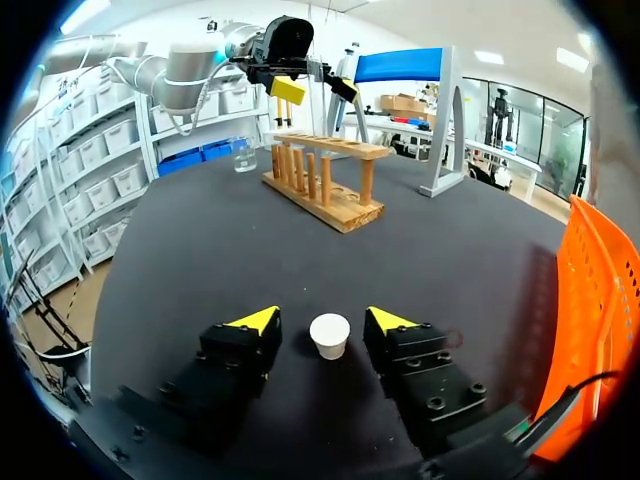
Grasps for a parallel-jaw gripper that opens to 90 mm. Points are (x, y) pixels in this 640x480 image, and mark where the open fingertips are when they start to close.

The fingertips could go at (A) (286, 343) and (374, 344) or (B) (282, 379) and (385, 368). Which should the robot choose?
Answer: A

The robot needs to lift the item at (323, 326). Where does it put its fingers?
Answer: [[295, 342], [365, 343]]

